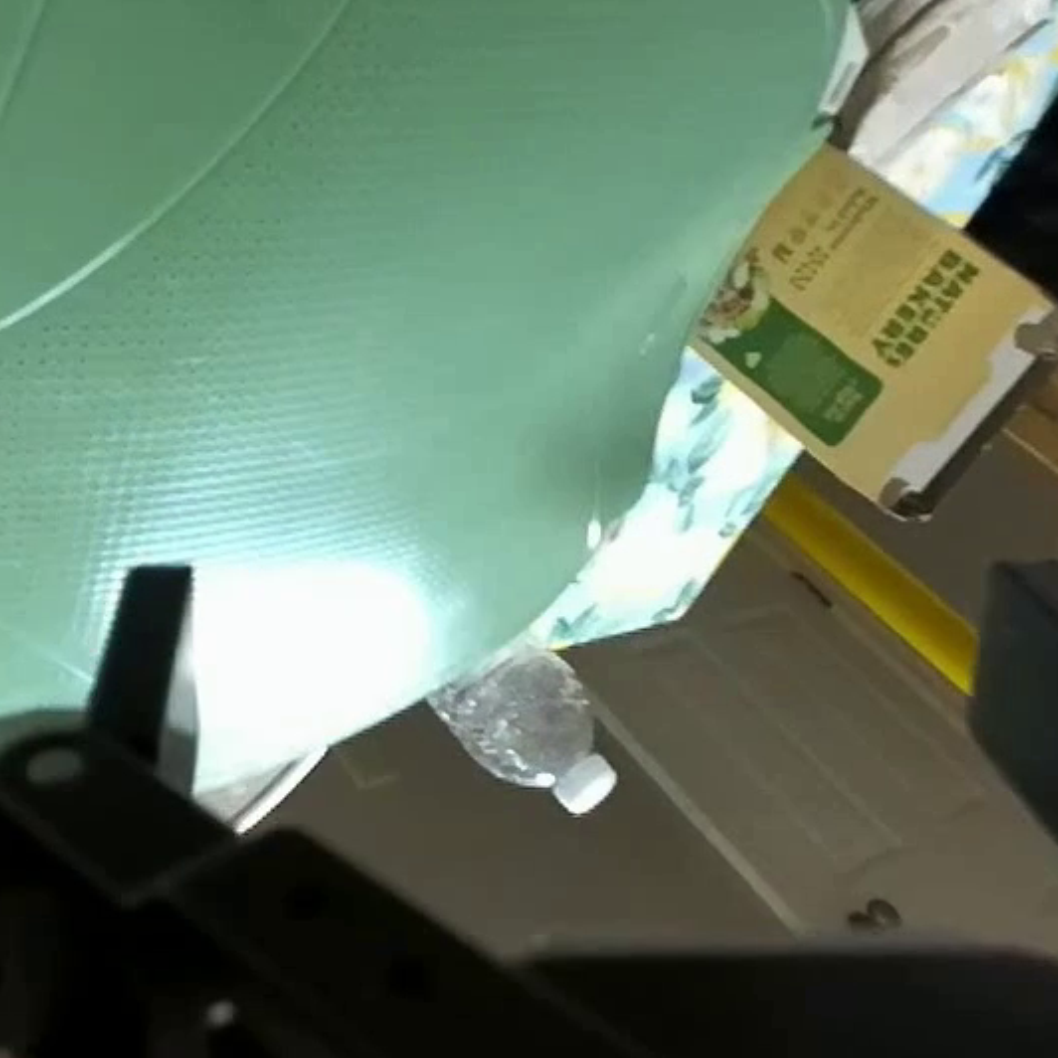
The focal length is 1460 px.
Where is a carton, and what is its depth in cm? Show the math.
Location: (878, 327)
Edges: (787, 433), (934, 215)
Apparent size = √((934 − 787)² + (433 − 215)²) = 263 px
True size ≈ 13.5 cm
Depth = focal length × true size ÷ apparent size = 1460 × 13.5 ÷ 263 = 74.9 cm
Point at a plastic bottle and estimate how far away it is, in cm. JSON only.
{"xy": [528, 724], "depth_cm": 64.9}
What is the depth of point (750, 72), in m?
0.28
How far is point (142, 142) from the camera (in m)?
0.22
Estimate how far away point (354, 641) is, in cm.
34.2
